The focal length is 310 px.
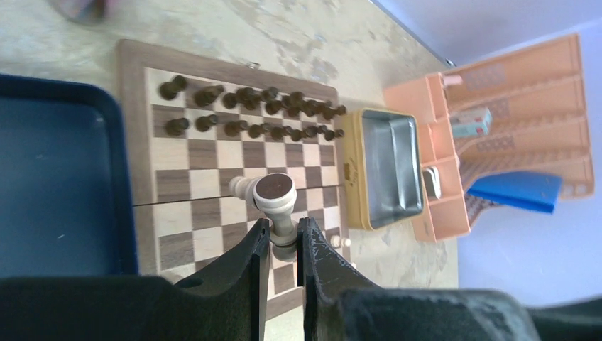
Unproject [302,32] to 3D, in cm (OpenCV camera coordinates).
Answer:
(-0.4, -20.7, 44.7)

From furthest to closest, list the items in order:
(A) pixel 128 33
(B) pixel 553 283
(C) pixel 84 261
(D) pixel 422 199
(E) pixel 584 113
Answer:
1. (B) pixel 553 283
2. (E) pixel 584 113
3. (D) pixel 422 199
4. (A) pixel 128 33
5. (C) pixel 84 261

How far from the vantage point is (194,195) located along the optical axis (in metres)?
0.291

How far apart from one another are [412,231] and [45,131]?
0.606 metres

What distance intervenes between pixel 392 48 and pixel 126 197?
22.83 inches

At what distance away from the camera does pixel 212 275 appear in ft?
0.257

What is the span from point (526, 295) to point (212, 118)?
2.755 ft

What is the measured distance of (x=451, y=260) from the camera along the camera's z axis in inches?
30.38

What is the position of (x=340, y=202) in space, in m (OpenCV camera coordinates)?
(0.050, 0.042, 0.440)

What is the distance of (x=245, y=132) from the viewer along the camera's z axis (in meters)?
0.336

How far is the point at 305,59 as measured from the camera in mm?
448

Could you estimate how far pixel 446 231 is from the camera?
63.2cm

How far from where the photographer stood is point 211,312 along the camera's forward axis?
45mm

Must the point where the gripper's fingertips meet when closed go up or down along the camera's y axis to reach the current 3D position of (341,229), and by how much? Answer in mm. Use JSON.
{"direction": "down", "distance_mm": 55}

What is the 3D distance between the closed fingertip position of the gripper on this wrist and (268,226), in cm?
2.1

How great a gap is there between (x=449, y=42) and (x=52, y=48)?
81.5 cm

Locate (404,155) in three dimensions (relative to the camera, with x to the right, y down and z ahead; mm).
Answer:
(188, -35, 579)

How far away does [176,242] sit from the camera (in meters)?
0.276

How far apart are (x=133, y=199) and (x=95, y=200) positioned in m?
0.033

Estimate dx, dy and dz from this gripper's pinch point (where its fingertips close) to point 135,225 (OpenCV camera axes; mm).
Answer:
(-133, 18, 103)

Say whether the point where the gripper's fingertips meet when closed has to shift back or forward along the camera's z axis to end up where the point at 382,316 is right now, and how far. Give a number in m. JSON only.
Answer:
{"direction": "back", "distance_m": 0.117}

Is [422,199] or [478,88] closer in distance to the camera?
[422,199]

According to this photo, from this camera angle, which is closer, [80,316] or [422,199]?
[80,316]

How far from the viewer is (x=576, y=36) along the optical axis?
1.979ft

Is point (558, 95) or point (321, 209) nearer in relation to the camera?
point (321, 209)

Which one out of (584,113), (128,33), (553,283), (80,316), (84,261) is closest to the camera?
(80,316)

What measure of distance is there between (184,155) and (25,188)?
11.6cm
